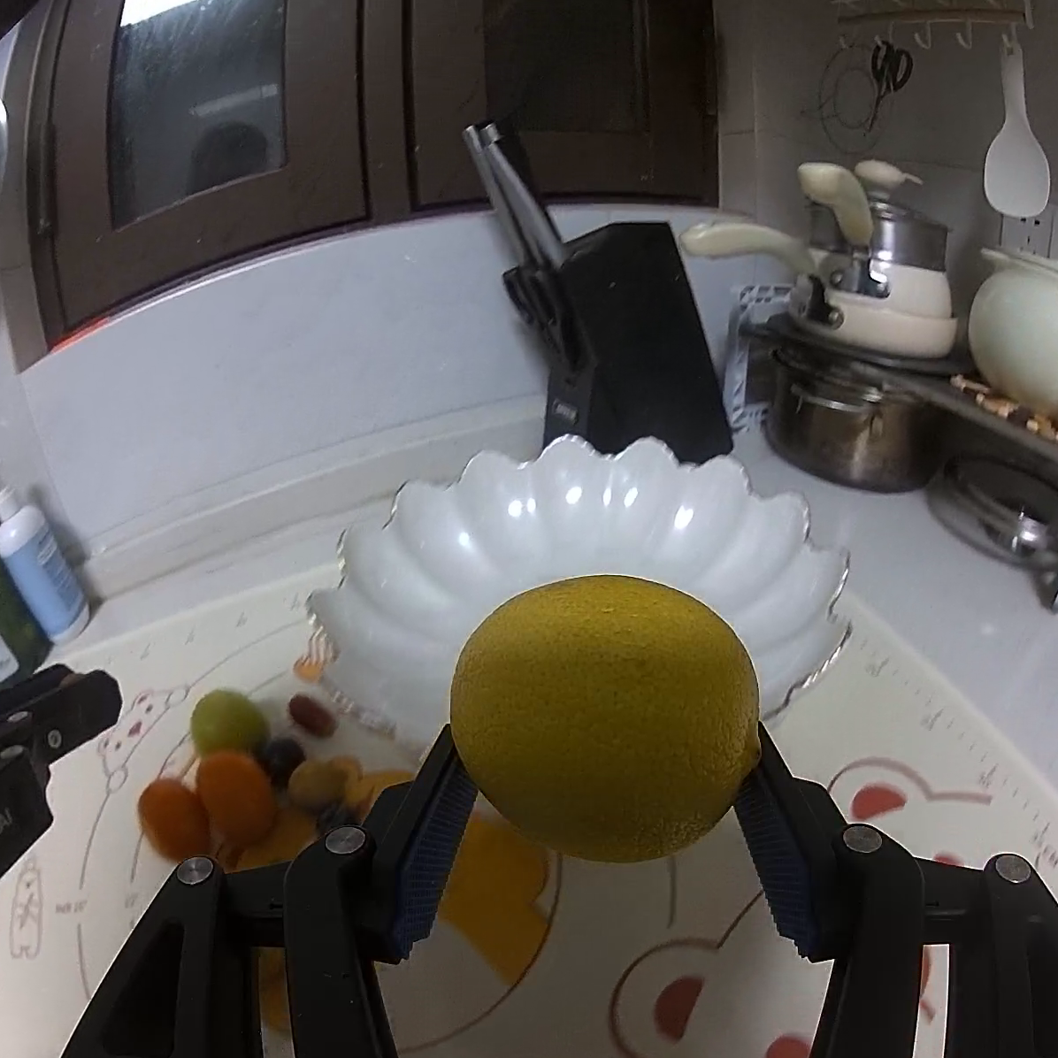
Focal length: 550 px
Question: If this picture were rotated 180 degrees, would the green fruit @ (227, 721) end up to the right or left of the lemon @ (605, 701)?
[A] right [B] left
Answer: [A] right

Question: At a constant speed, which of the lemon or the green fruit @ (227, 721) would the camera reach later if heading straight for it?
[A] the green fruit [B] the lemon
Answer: [A] the green fruit

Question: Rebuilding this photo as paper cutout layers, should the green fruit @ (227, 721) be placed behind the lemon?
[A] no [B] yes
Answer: [B] yes

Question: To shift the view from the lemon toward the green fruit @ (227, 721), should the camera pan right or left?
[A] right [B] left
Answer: [B] left

